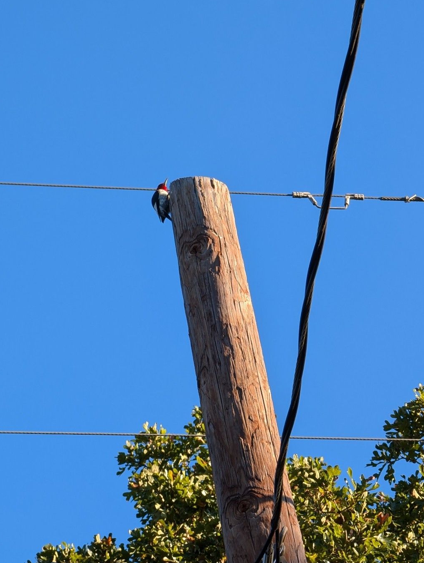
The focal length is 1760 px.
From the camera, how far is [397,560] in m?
19.4

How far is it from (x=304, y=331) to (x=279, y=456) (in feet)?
2.04

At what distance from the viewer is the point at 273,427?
8217 millimetres

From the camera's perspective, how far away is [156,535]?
749 inches

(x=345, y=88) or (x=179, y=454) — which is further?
(x=179, y=454)

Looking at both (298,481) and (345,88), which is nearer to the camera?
(345,88)

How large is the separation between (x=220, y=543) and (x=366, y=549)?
1.62 metres

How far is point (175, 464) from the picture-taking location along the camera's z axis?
67.8 feet

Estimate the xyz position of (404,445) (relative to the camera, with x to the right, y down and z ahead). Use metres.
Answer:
(2.44, 2.09, 22.41)

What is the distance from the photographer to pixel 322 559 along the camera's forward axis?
57.4 feet

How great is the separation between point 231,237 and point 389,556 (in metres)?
10.4

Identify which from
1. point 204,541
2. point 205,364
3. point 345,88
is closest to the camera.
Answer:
point 345,88

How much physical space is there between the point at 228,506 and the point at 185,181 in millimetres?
2245

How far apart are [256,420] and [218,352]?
495 mm

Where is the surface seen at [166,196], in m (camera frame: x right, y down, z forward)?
(-0.26, -0.49, 10.14)

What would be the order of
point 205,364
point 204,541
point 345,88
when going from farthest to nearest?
point 204,541 > point 205,364 > point 345,88

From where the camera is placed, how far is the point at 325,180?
671cm

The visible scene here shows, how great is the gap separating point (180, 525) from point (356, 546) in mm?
2176

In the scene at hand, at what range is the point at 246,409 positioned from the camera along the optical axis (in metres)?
8.15

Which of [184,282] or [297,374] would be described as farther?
[184,282]

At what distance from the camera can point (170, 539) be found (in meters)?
18.8

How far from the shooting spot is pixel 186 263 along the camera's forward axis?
29.8 ft

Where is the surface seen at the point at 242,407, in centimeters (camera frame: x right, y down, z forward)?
(14, 58, 815)
